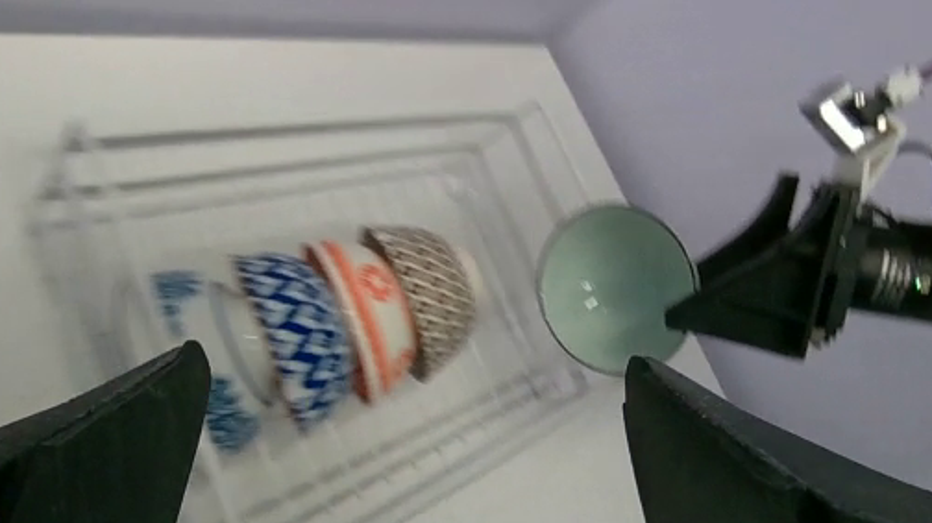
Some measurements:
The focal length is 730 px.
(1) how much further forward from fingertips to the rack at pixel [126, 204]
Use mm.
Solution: 280 mm
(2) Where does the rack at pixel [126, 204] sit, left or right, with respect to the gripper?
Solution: left
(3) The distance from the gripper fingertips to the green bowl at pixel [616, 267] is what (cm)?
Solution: 34 cm
